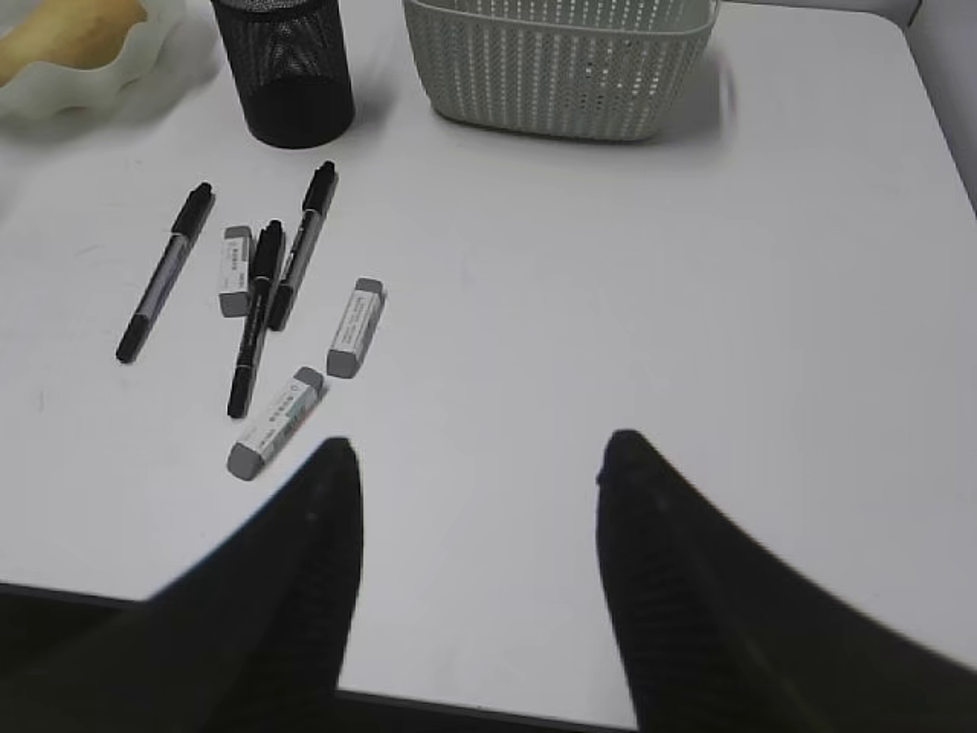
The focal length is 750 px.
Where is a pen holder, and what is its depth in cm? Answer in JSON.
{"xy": [283, 69], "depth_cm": 45.6}
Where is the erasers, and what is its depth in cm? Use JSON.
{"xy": [353, 327], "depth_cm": 39.8}
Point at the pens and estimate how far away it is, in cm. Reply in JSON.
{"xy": [161, 275], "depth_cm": 42.4}
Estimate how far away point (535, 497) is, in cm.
35.1
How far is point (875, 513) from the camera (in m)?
0.35
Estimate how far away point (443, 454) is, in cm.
36.4
